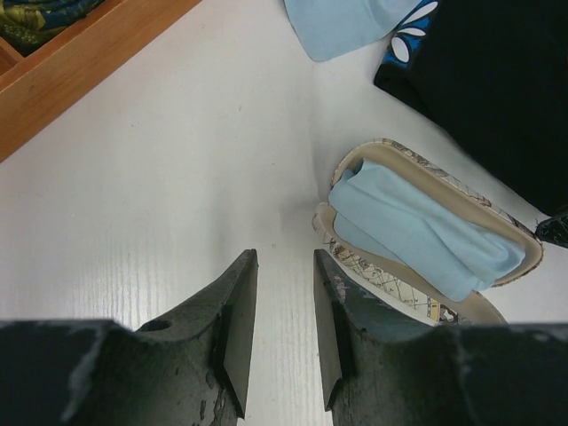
Based on the photo, the length of the blue cloth at (387,217) is estimated at 5.2 inches.
Width-wise, the blue cloth at (387,217) comes in at 1.8 inches.
From the camera's viewpoint, the closer of the blue cloth at (387,217) and the black cloth at (485,73) is the blue cloth.
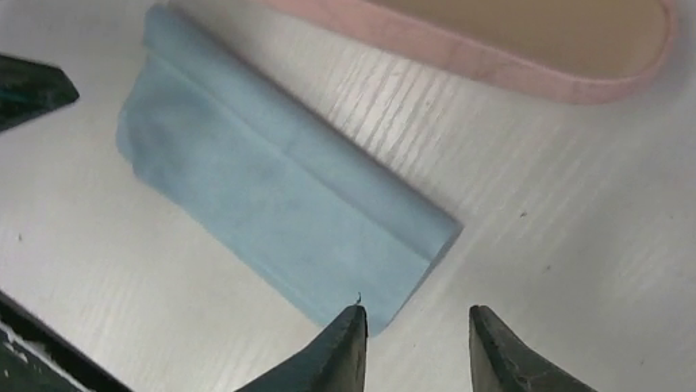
Based on the photo, the length of the light blue cleaning cloth is estimated at 5.4 inches.
